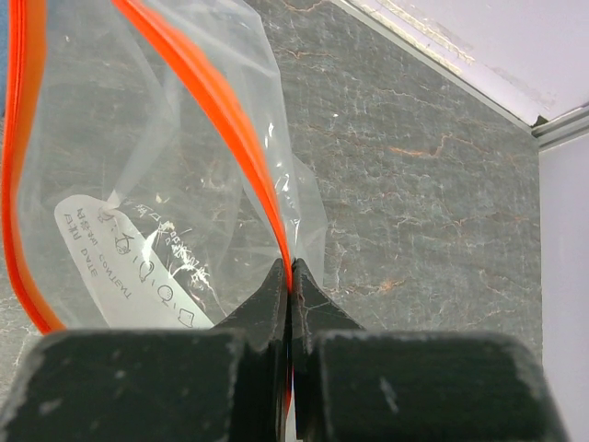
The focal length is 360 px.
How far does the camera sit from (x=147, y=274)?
294mm

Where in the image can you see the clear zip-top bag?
(138, 166)

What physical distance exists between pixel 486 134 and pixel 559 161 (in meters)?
0.162

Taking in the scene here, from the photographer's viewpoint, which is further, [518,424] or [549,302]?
[549,302]

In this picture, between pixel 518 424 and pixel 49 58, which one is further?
pixel 49 58

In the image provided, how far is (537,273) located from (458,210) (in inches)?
6.41

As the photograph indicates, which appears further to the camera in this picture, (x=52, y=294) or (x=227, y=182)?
(x=227, y=182)

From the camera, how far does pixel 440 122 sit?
1.613 ft

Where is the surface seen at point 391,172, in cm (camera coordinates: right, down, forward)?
(11.6, -5.9, 42.9)

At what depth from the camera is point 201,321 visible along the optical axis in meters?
0.303

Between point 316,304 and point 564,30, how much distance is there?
58.7cm

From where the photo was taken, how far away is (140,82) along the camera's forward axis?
0.322 metres

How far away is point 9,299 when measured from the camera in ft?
0.806

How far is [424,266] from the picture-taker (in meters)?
0.417

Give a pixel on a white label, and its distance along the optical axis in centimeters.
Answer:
[119,267], 28.8 centimeters

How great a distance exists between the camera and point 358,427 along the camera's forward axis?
2.9cm

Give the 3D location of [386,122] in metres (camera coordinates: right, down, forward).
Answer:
(0.114, -0.123, 0.446)

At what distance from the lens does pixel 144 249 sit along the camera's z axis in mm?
296

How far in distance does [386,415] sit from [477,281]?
0.478 metres
